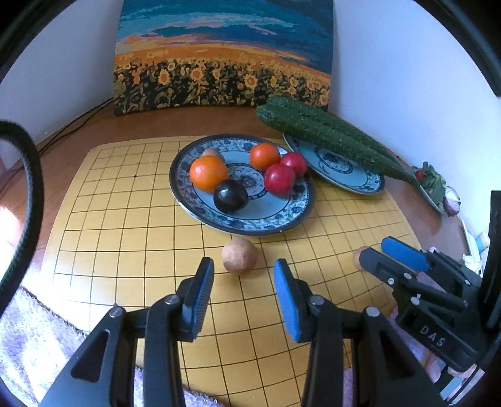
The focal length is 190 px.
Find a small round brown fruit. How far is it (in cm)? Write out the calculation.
Location: (240, 256)
Edges: (225, 268), (253, 244)
Span in the image = sqrt((253 - 225)^2 + (268 - 244)^2) = 37 px
Real span ≈ 2.6 cm
Distance from the camera = focal length * real span / span in the image = 190 * 2.6 / 37 = 13.4 cm
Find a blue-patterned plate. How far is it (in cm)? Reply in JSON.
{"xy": [282, 223], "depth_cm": 16.2}
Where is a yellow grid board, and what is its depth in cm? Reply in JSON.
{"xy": [126, 219], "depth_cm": 14.9}
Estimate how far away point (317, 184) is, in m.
0.224
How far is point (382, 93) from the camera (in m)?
0.332
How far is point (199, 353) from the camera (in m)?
0.098
